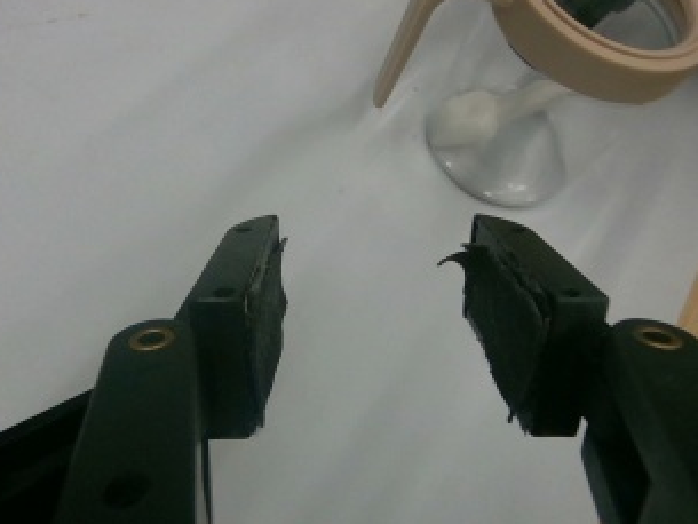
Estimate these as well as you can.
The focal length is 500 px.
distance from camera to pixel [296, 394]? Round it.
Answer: The camera is 7 inches from pixel [296, 394].
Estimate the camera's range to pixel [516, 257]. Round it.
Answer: It's roughly 4 inches from the lens.
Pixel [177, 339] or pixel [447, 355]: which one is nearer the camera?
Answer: Pixel [177, 339] is in front.
